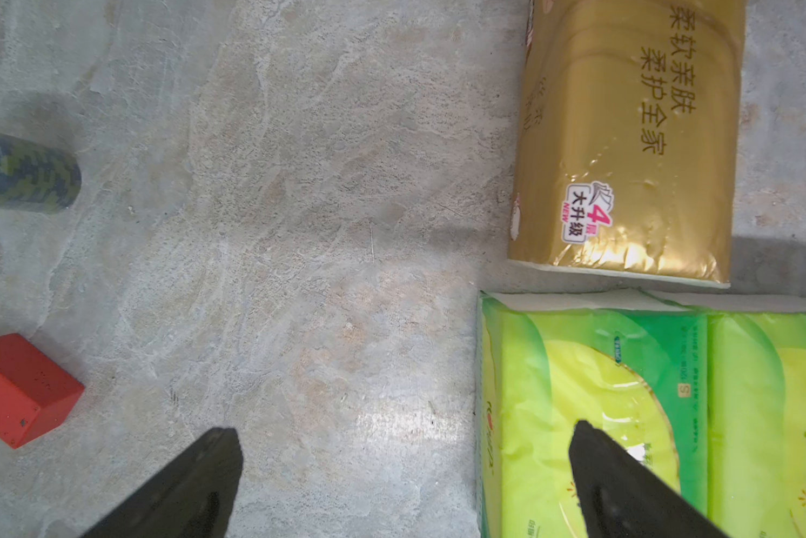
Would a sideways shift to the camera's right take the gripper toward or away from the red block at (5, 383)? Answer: away from
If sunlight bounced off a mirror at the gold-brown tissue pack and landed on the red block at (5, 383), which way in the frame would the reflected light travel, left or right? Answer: left
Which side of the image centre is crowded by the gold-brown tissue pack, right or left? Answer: right
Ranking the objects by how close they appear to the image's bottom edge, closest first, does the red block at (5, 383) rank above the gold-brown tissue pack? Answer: yes
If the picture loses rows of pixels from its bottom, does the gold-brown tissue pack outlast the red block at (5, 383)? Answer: yes
